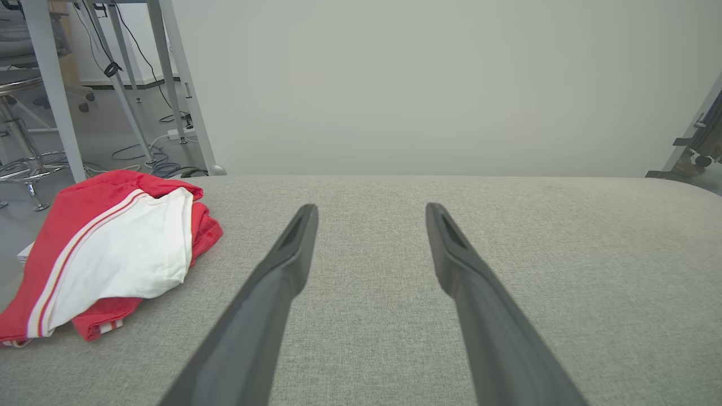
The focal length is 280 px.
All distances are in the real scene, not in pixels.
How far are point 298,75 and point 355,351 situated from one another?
1.815 ft

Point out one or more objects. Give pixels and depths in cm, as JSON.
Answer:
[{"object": "garment", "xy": [106, 253], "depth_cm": 23.4}]

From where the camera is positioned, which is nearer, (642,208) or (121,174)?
(121,174)

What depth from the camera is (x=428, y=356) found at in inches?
8.27

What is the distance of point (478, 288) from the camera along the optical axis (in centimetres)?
6.9

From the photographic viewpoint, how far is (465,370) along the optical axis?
7.92 inches

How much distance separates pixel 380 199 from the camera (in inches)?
15.30

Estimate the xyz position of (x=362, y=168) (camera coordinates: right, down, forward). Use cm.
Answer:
(0.8, -6.5, 71.1)

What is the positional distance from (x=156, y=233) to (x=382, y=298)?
0.220m

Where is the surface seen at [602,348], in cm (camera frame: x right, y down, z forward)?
(19.8, 12.6, 21.3)

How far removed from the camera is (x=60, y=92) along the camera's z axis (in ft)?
2.478

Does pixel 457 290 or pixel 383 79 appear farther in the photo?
pixel 383 79

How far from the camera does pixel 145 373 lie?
0.642 feet

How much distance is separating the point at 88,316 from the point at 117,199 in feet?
0.426

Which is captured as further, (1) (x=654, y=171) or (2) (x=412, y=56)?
(1) (x=654, y=171)

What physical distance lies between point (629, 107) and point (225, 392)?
2.836 feet

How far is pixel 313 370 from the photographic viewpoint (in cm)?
20.1

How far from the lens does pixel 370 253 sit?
29.6cm
